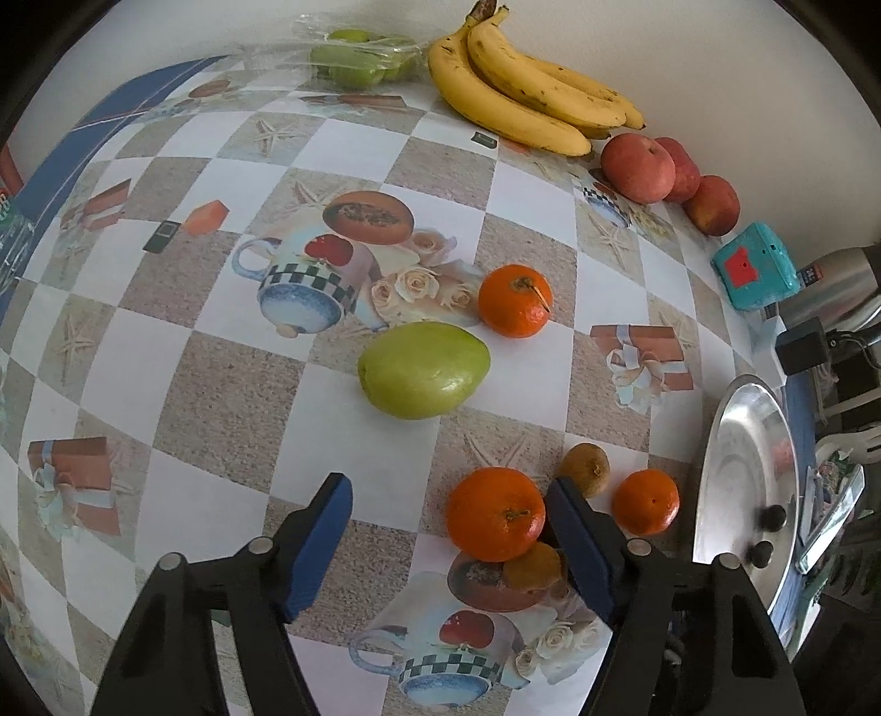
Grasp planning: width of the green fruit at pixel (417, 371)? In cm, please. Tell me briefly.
About 3.7 cm.

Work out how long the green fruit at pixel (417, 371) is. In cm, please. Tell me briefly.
About 5.4 cm.

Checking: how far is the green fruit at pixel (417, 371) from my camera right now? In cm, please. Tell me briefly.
Estimated at 12.2 cm.

